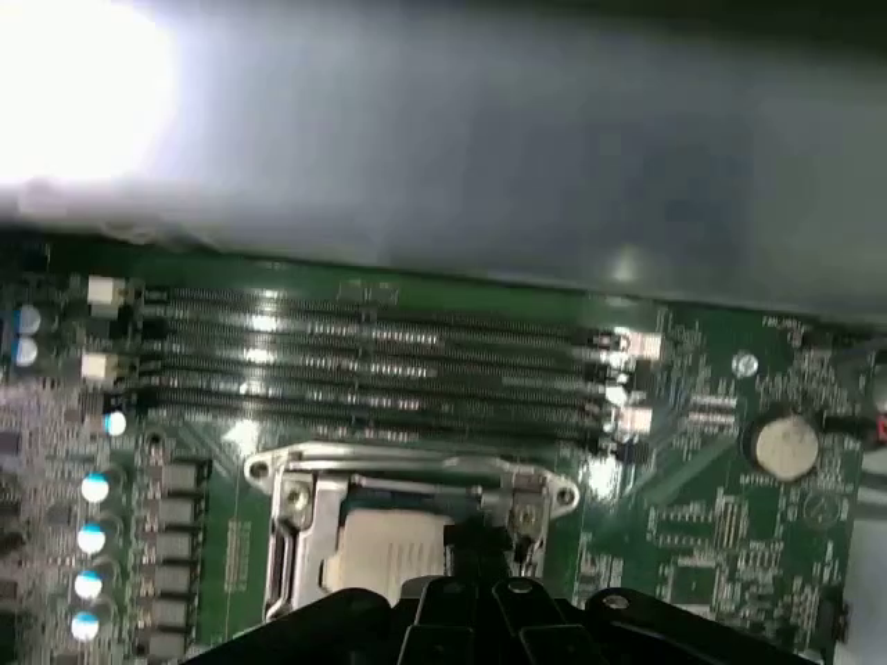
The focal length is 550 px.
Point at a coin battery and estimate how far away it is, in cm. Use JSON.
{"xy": [786, 444], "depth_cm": 17.0}
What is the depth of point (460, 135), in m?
0.178
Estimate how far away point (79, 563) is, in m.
0.168
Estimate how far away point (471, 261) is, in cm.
17.8
